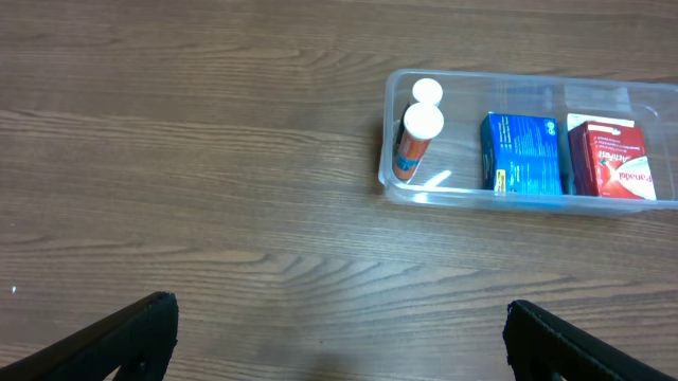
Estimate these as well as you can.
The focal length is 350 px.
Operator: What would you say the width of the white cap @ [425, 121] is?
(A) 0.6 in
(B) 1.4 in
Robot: (B)
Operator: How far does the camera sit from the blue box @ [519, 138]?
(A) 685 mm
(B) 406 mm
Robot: (B)
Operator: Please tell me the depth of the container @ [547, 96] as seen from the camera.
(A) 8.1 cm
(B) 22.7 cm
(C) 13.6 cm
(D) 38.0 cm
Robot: (D)
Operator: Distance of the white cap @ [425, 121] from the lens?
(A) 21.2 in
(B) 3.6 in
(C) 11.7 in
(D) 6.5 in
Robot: (C)
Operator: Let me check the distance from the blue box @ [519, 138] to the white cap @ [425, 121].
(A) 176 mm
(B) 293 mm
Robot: (A)
